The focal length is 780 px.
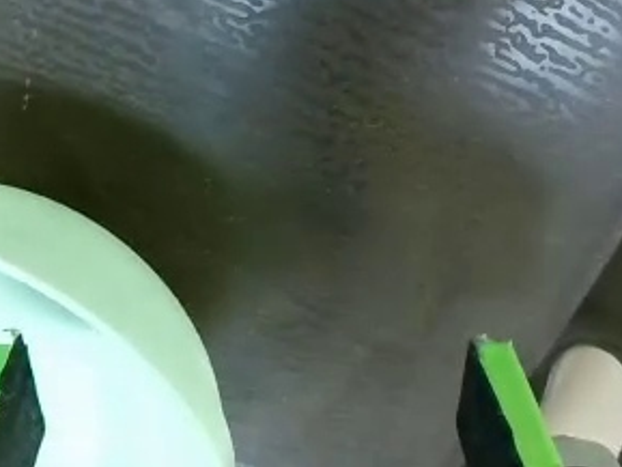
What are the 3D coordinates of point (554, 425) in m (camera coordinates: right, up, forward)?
(0.062, -0.049, 0.190)

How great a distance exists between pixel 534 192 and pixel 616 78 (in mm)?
30

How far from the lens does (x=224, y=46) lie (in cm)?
15.0

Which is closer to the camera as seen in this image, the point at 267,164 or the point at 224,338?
the point at 267,164

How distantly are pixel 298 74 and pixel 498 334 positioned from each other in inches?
3.09

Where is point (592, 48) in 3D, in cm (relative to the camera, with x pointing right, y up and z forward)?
(5.6, 3.5, 14.6)

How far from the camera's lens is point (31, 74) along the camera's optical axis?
0.510 feet

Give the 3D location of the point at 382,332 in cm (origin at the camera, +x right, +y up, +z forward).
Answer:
(1.7, -2.3, 18.4)

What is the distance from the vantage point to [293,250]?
17.4cm

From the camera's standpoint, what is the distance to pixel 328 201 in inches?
6.57

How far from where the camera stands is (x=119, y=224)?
174mm

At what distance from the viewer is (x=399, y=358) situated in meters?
0.188

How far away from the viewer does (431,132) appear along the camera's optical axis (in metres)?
0.157

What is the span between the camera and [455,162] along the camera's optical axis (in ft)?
0.525

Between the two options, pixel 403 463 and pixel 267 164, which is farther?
pixel 403 463

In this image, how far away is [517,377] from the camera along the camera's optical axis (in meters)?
0.125

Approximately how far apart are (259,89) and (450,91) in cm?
3.8

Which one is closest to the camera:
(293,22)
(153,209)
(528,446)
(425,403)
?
(528,446)

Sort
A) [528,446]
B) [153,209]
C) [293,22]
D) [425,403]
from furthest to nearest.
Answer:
[425,403], [153,209], [293,22], [528,446]

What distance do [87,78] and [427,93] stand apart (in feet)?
0.229

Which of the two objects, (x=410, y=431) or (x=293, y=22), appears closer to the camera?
(x=293, y=22)

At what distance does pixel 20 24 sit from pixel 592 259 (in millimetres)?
134

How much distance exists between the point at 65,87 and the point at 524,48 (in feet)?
0.308
